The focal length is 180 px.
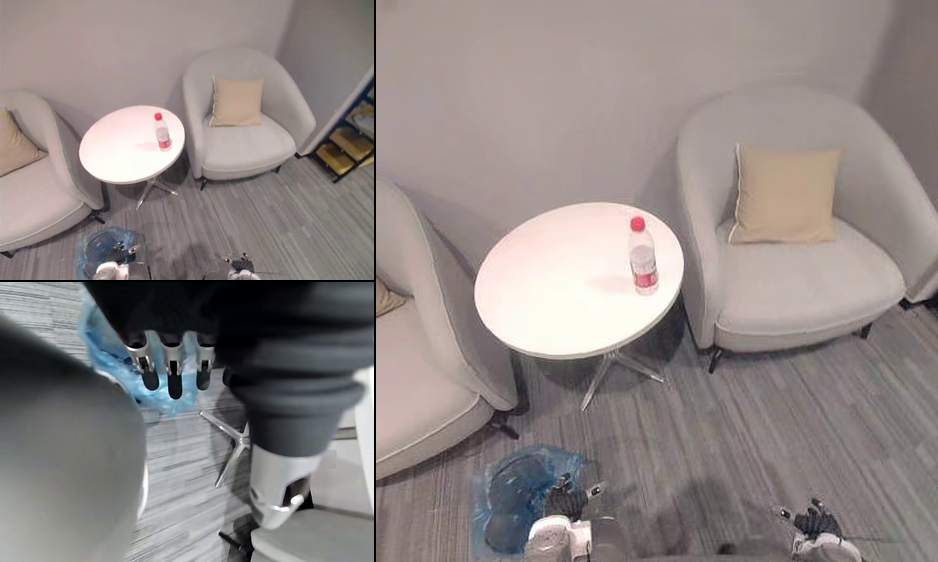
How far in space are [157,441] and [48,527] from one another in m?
0.59

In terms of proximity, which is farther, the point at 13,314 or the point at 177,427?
the point at 177,427

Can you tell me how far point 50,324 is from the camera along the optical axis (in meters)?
0.49

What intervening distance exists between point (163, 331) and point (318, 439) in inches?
3.03

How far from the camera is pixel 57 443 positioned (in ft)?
0.24

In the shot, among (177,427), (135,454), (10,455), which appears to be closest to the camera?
(10,455)

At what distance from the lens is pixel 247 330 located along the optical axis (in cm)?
5.7

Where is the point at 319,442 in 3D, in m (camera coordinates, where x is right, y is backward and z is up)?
(0.048, -0.068, -0.006)

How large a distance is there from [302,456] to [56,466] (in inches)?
3.89

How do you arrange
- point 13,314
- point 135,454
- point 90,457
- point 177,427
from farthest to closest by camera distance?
point 177,427 → point 13,314 → point 135,454 → point 90,457

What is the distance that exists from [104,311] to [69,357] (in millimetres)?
60

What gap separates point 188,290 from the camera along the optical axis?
5.7cm

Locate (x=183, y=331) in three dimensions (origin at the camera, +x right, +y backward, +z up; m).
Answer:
(-0.004, -0.074, 0.040)

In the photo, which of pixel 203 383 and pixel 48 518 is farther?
pixel 203 383

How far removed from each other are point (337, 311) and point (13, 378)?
106 millimetres

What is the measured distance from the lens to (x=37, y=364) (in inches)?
3.01

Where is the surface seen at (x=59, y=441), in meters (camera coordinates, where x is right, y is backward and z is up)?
(-0.056, -0.075, -0.006)

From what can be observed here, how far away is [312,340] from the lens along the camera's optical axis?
5.2 centimetres

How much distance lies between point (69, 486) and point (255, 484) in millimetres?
85

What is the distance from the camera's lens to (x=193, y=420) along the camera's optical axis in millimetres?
740

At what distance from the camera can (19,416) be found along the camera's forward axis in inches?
2.52

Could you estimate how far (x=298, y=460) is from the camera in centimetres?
7.2

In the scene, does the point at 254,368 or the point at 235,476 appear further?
the point at 235,476
